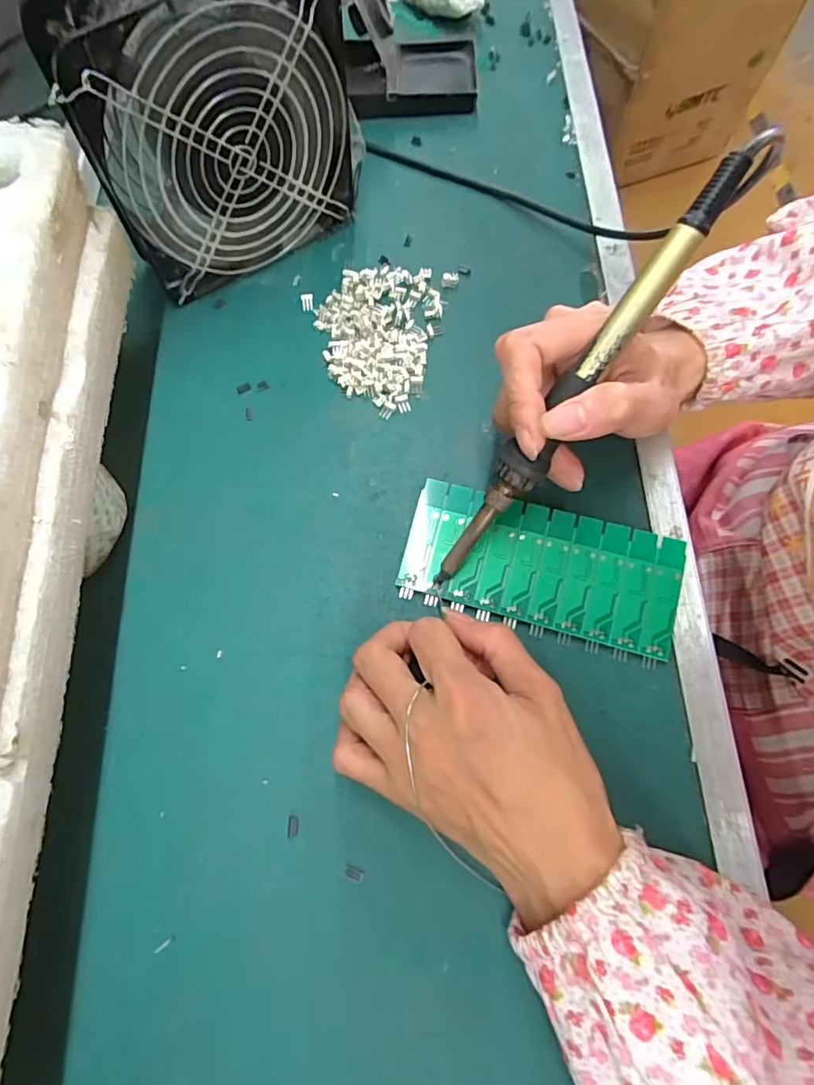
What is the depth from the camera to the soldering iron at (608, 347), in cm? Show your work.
Opposite edges: (778, 127), (433, 582)
True span across the line of sight ≈ 24.7 cm
Span in the image = sqrt((778 - 433)^2 + (582 - 127)^2) = 571 px
Focal length ≈ 530 px
Depth = focal length * true span / span in the image = 530 * 24.7 / 571 = 22.9 cm
